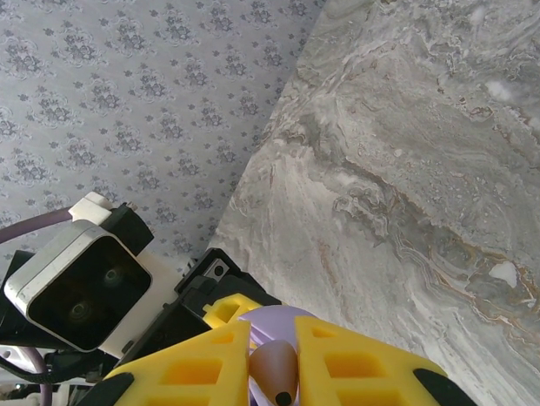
Measured from the camera, the spot at pixel x=276, y=164 is 0.625 meters away.
In this image, the depth of the spot at pixel x=527, y=385 is roughly 0.242 meters.
The camera is separated from the spot at pixel x=522, y=316 by 0.258 meters.
Measured from the camera, the spot at pixel x=443, y=60 is 0.396 meters away.
Between the spot at pixel x=162, y=110 and the spot at pixel x=522, y=316, the distance is 0.635 meters.
Looking through the camera, the spot at pixel x=162, y=110 is about 0.666 meters away.
The camera depth at the spot at pixel x=100, y=101 is 0.615 meters.
